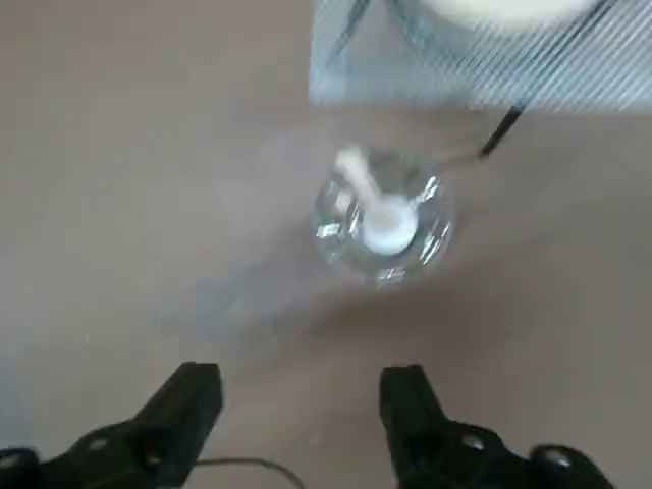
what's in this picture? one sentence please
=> a blurry view down at a brownish surface with a round clear glass-like object holding something white in the middle, a ridged translucent item at the top right, and two black gripper fingers at the bottom.
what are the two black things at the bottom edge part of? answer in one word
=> gripper
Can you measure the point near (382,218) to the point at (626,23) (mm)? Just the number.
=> 159
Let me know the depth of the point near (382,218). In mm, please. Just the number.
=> 263
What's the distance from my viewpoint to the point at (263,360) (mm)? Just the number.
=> 281
